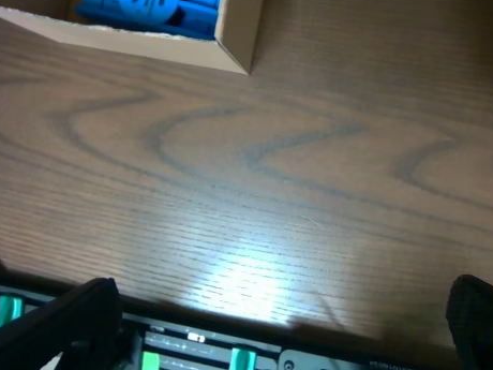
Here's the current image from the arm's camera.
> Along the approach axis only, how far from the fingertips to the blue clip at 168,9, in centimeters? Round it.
25 centimeters
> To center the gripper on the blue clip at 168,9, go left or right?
left
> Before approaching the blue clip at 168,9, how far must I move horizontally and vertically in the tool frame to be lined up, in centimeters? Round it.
left: 10 centimeters / up: 8 centimeters
